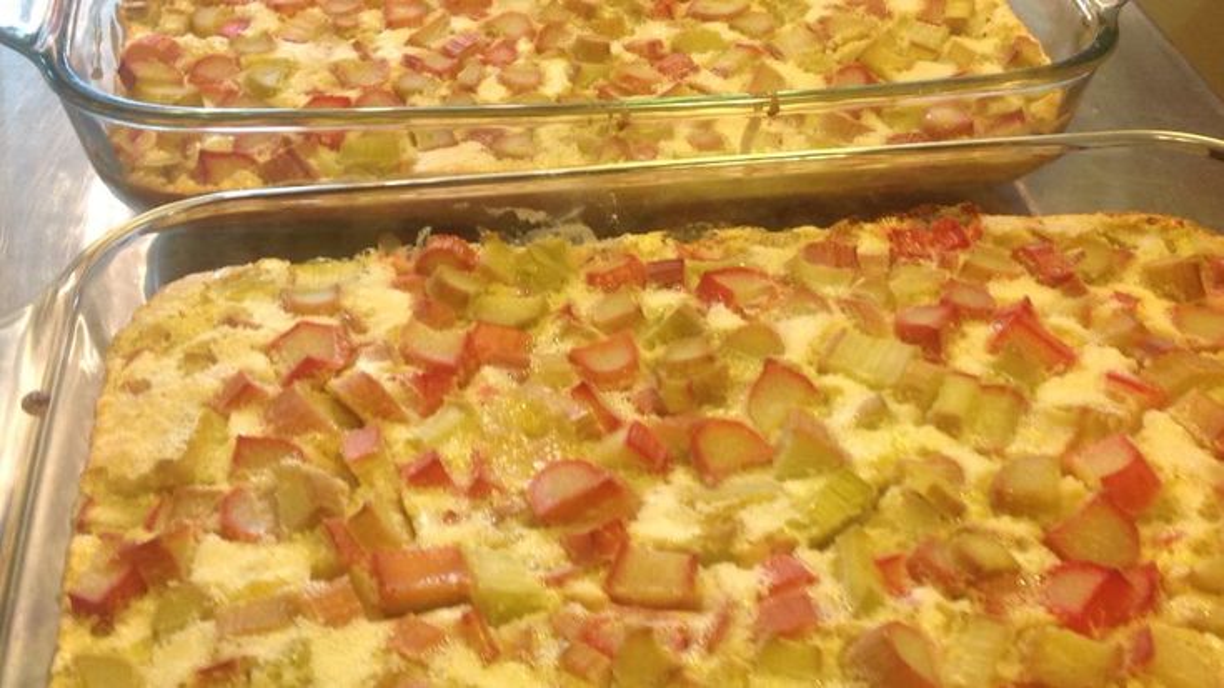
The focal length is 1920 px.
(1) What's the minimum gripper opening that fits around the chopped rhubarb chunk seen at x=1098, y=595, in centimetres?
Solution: 1.3 cm
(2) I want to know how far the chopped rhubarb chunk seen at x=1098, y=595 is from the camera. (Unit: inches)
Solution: 15.1 in
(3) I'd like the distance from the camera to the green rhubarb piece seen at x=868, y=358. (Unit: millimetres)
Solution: 432 mm
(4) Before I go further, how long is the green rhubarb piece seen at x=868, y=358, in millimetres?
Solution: 18 mm
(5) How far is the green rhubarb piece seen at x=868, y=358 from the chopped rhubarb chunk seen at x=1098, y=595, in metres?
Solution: 0.078 m
